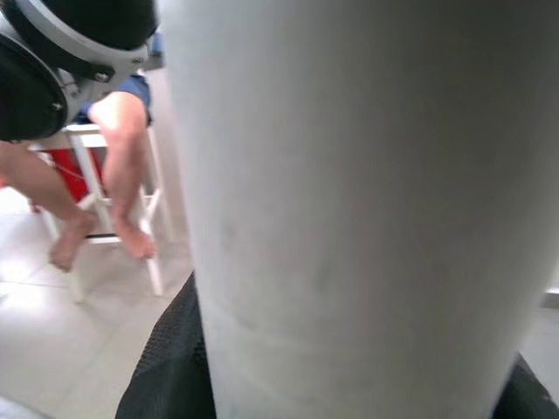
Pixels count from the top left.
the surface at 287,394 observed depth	63 mm
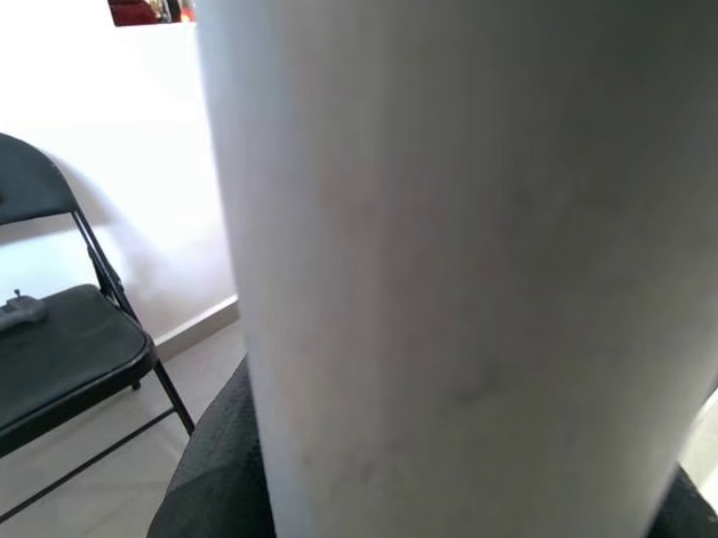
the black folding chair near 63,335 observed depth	805 mm
